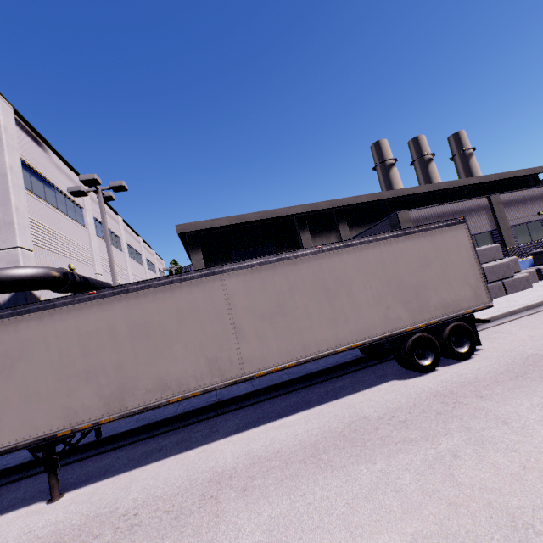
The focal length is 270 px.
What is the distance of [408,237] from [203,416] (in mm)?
8021

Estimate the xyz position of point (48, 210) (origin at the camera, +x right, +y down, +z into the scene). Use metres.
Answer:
(-12.43, -3.39, 15.16)

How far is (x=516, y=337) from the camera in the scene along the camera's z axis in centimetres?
860

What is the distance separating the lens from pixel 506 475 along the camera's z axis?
3537 mm

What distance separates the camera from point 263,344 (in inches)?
261

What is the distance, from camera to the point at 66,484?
20.0 feet

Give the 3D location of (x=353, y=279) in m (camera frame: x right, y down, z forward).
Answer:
(2.22, 0.22, 7.36)

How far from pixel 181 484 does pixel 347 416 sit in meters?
3.63

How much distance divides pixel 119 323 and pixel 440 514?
635 centimetres

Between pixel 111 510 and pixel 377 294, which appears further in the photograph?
pixel 377 294

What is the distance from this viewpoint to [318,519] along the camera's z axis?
355 cm

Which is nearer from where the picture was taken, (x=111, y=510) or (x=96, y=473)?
(x=111, y=510)

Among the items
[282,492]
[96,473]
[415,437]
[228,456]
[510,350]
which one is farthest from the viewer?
[510,350]

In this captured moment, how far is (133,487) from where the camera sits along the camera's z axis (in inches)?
210

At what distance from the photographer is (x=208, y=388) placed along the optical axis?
6.21 meters

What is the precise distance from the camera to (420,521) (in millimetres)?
3188

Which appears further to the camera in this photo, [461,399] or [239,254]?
[239,254]

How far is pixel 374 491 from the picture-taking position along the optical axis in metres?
3.79

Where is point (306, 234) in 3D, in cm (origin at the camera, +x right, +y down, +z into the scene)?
(329, -345, 2536)

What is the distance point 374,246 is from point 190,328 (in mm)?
5369

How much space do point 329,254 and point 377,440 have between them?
427cm

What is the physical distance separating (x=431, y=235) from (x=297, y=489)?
7.32m

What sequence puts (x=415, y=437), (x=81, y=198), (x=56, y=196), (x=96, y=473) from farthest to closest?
(x=81, y=198) > (x=56, y=196) > (x=96, y=473) > (x=415, y=437)
